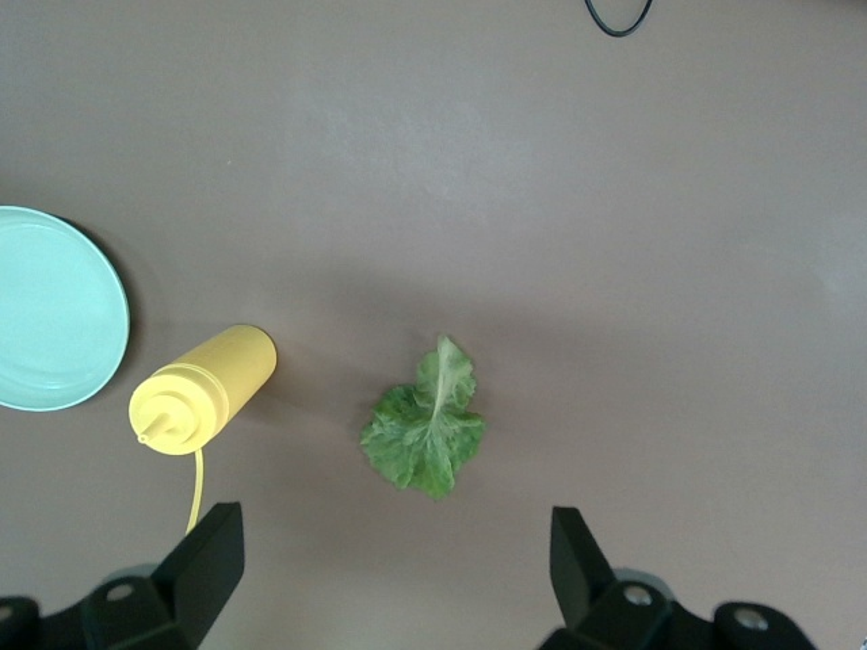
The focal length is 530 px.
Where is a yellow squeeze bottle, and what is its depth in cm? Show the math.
Location: (187, 400)
Opposite edges: (178, 358), (228, 419)
Size in pixels = sqrt((228 - 178)^2 + (419 - 358)^2) = 79 px
Actual size: about 6.0 cm
Distance from the camera = focal length * actual size / size in pixels = 530 * 6.0 / 79 = 40.3 cm
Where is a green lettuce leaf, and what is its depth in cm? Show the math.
Location: (423, 434)
Opposite edges: (384, 476), (474, 384)
Size in pixels = sqrt((474 - 384)^2 + (476 - 384)^2) = 129 px
Actual size: about 13.5 cm
Distance from the camera = focal length * actual size / size in pixels = 530 * 13.5 / 129 = 55.5 cm
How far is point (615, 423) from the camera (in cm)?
54.2
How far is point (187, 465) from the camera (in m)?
0.556
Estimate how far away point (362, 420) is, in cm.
54.5
